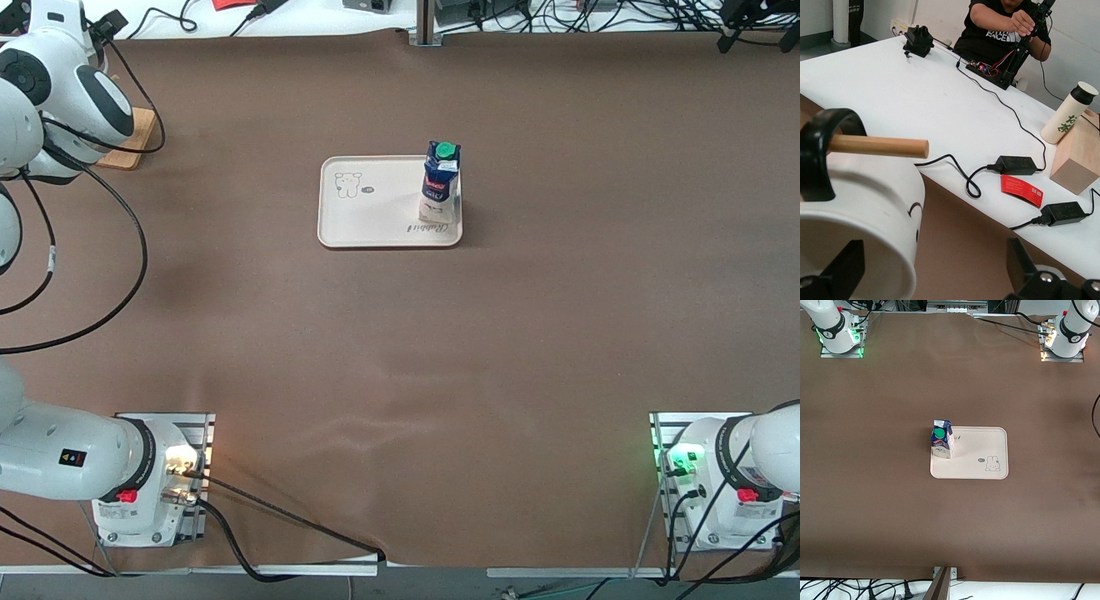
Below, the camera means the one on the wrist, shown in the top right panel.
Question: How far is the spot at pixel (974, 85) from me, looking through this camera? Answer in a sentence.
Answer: The spot at pixel (974, 85) lies at roughly 94.1cm from the camera.

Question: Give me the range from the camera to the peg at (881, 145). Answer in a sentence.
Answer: Relative to the camera, the peg at (881, 145) sits at a depth of 12.3cm.

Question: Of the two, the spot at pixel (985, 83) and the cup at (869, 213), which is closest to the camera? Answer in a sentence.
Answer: Measured from the camera, the closer of the spot at pixel (985, 83) and the cup at (869, 213) is the cup at (869, 213).

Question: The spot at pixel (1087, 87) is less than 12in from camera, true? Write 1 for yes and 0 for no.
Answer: 0

